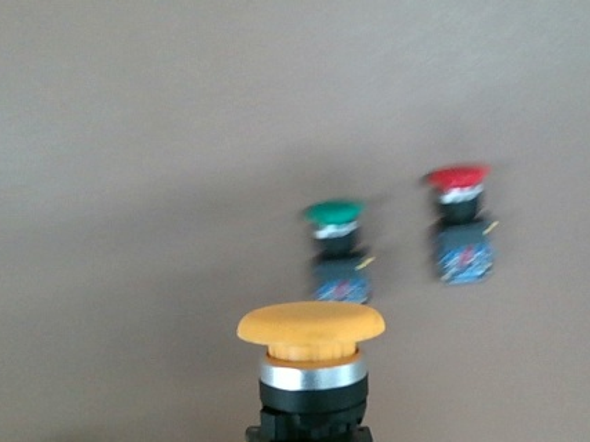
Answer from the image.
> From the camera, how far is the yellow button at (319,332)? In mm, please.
137 millimeters.
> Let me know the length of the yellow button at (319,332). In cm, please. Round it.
4 centimeters.
